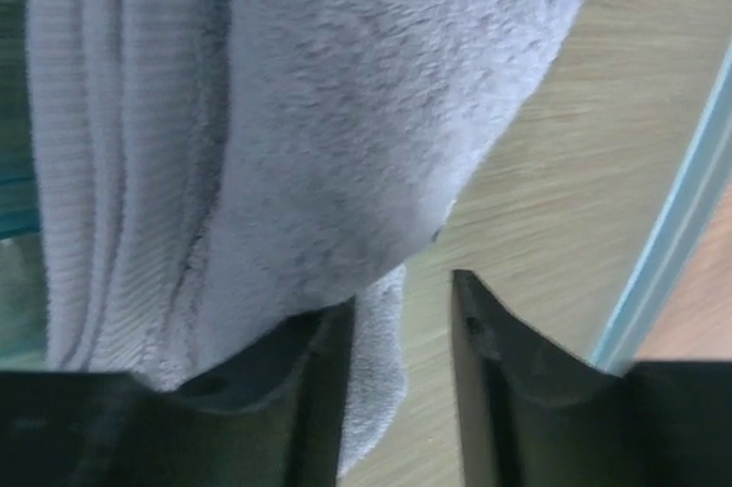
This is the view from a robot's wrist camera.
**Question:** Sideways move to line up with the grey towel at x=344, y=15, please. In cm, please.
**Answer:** 0.9 left

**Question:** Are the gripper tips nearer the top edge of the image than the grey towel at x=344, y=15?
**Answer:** no

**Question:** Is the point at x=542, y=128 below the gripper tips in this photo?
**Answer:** no

